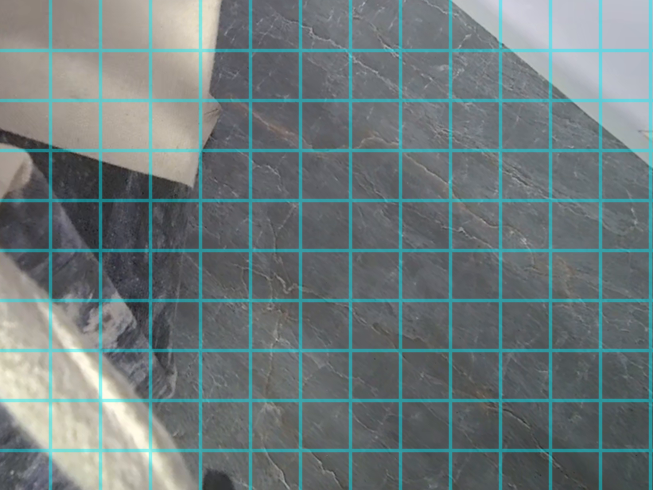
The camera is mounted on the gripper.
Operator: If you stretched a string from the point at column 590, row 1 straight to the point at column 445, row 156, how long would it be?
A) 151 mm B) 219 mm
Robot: A
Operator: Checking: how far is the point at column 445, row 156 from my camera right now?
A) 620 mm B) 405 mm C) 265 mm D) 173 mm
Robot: B
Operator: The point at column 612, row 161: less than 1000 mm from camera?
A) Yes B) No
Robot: A
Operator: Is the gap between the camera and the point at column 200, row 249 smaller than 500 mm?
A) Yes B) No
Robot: A
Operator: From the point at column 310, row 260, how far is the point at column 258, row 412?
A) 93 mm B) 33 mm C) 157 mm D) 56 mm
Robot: A
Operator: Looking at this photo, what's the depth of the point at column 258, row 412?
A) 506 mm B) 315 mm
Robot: B
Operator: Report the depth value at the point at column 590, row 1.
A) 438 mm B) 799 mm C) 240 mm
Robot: A
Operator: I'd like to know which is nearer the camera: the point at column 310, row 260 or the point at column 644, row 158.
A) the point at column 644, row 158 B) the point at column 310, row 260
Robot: B
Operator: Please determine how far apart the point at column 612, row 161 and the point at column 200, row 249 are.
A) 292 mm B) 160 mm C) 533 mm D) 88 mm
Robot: A
